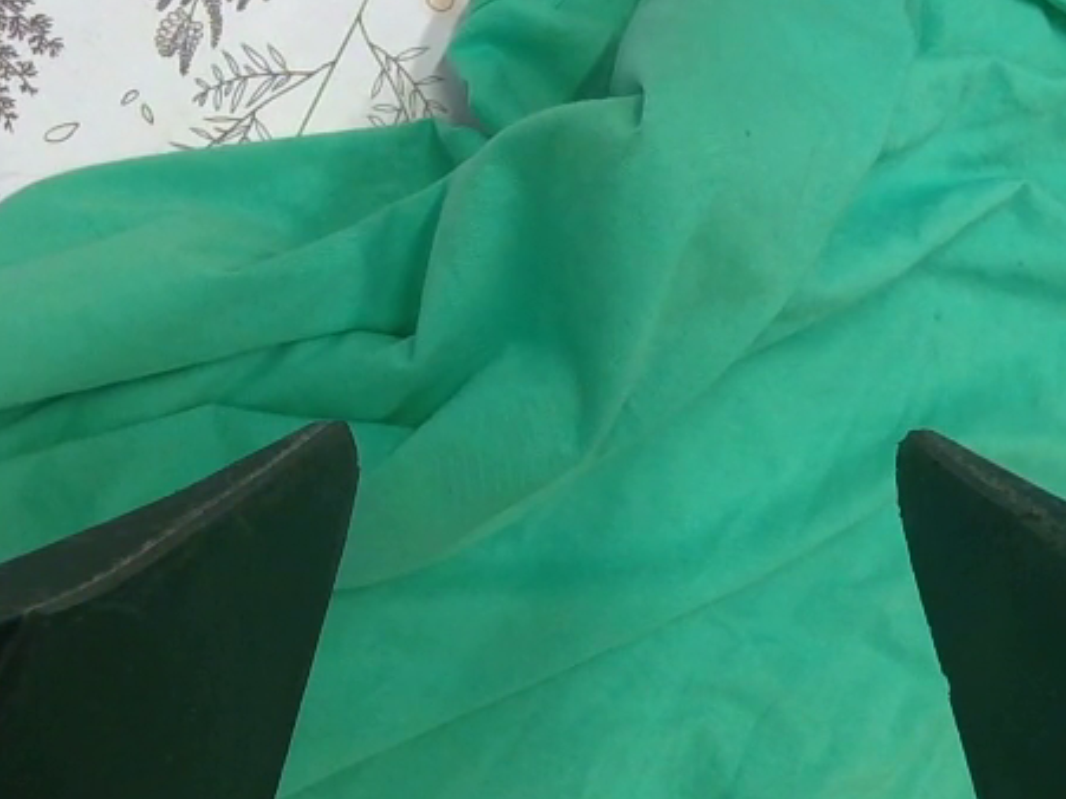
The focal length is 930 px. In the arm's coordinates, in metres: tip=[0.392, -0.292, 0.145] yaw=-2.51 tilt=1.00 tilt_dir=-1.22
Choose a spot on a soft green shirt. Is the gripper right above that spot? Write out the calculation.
Soft green shirt: at (863, 147)
Going straight down, the gripper lands at: (511, 432)
Offset right in the picture ≈ 0.087 m
Offset up in the picture ≈ 0.071 m
Picture right, in the arm's axes = (cos(yaw), sin(yaw)) = (cos(-2.51), sin(-2.51)) = (-0.807, -0.590)
Picture up, in the arm's axes = (-sin(yaw), cos(yaw)) = (0.590, -0.807)
Move = offset right * picture right + offset up * picture up = 0.087 * (-0.807, -0.590) + 0.071 * (0.590, -0.807) = (-0.028, -0.109) m
Target = tip + move = (0.392, -0.292) + (-0.028, -0.109) = (0.364, -0.401) m
Distance to move = sqrt((-0.028)^2 + (-0.109)^2) = 0.113 m
Lined up (within 0.02 m)? 0.113 >= 0.02, so no
